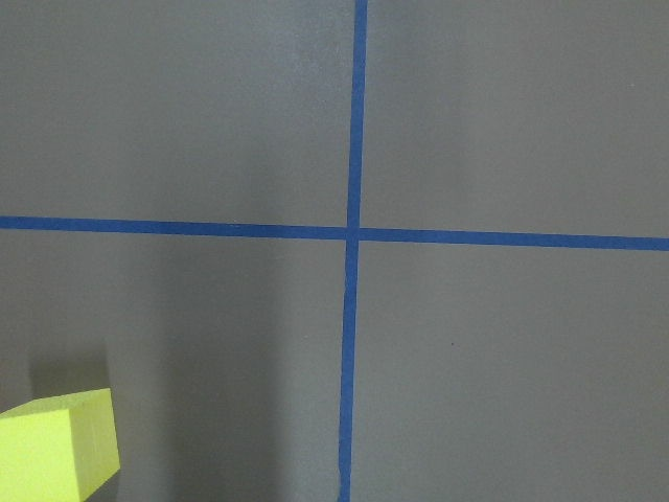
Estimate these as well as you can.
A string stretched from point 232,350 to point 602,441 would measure 30.2 centimeters.
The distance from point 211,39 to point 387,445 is 35.1 centimeters.
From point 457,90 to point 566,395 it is 25.8 centimeters.
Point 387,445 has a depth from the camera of 37.8 centimeters.
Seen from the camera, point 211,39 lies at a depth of 38.7 centimeters.
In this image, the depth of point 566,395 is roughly 38.2 centimeters.
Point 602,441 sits 38.1 centimeters from the camera.
